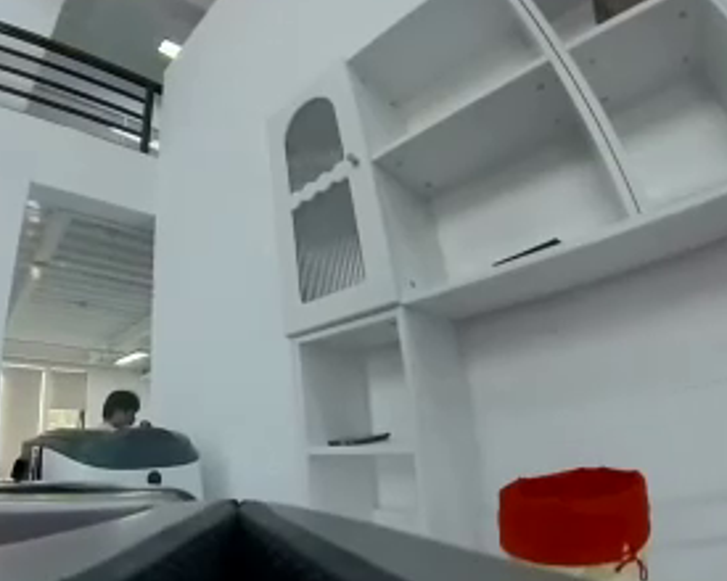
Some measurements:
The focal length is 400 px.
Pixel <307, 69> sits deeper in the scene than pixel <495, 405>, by 0.57 m.
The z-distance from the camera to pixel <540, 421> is 0.75 m.
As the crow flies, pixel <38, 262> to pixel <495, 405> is 3.11 m.
